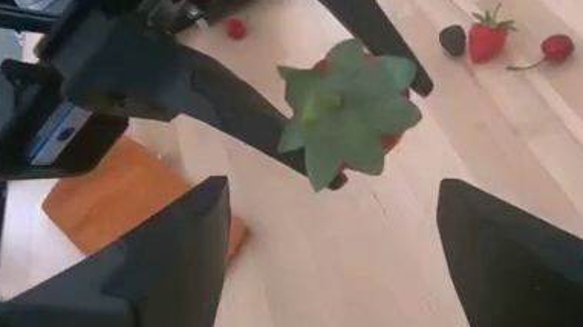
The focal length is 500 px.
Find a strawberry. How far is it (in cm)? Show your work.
Pixel: (487, 32)
Edges: (469, 42), (513, 25)
Size in the image = sqrt((513 - 469)**2 + (42 - 25)**2) = 47 px
Actual size ~ 4.0 cm
Distance = focal length * actual size / size in the image = 500 * 4.0 / 47 = 42.6 cm
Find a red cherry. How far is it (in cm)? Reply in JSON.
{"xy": [236, 28], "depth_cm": 59.4}
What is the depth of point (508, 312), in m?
0.080
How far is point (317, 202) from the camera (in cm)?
42.5
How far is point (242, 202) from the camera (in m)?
0.454
